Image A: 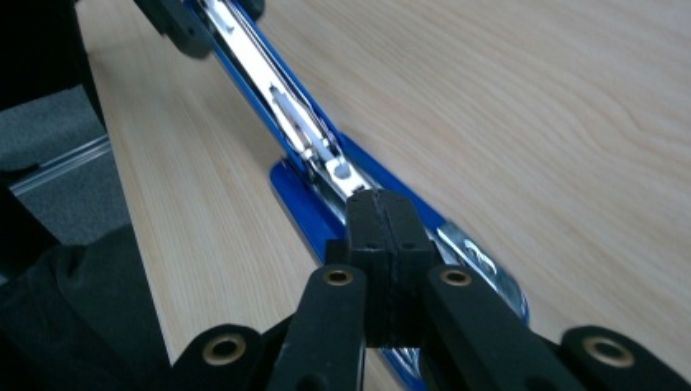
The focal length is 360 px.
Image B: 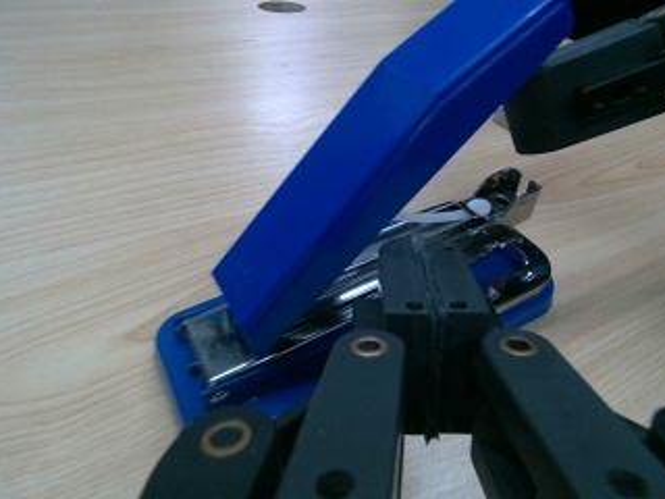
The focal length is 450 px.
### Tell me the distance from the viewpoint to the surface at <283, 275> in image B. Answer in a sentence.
The surface at <283, 275> in image B is at a depth of 0.109m.

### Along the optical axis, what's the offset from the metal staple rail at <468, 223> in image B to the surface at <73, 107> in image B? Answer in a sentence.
Behind the metal staple rail at <468, 223> in image B, at a greater camera distance, sits the surface at <73, 107> in image B, by 0.141m.

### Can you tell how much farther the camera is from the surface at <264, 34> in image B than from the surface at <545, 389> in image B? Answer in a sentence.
The depth of the surface at <264, 34> in image B exceeds that of the surface at <545, 389> in image B by 0.377m.

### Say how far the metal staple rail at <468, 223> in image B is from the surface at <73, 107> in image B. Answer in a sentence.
The actual distance between the metal staple rail at <468, 223> in image B and the surface at <73, 107> in image B is close to 0.259m.

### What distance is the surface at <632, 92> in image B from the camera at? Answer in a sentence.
Looking through the camera, the surface at <632, 92> in image B is about 0.109m away.

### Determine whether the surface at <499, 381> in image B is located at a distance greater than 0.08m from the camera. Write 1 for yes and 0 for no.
0

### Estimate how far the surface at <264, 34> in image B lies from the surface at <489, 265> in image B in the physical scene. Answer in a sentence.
The straight-line distance between the surface at <489, 265> in image B and the surface at <264, 34> in image B is 0.372m.

